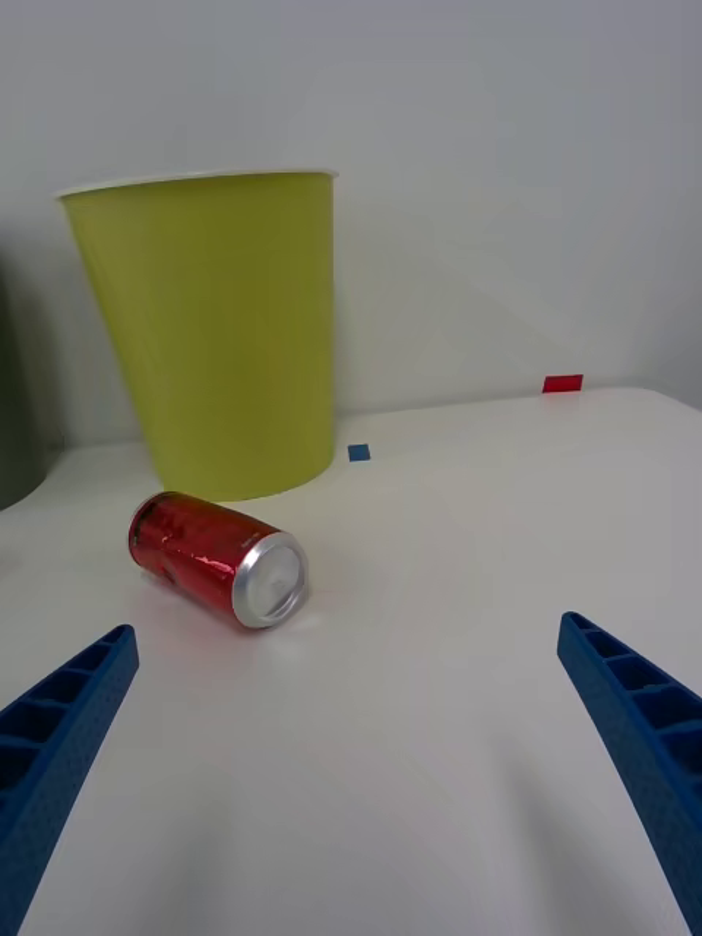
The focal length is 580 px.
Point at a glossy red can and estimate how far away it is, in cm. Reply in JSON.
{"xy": [220, 556], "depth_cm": 29.4}
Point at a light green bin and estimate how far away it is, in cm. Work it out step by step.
Position in the image: (218, 338)
Endpoints: (195, 177), (225, 500)
Size in the image = √((225 - 195)² + (500 - 177)²) = 324 px
Actual size ≈ 22.8 cm
Distance from the camera = focal length × actual size / size in the image = 580 × 22.8 / 324 = 40.8 cm
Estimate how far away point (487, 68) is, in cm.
49.3
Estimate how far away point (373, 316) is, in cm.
57.9
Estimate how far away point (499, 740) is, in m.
0.232
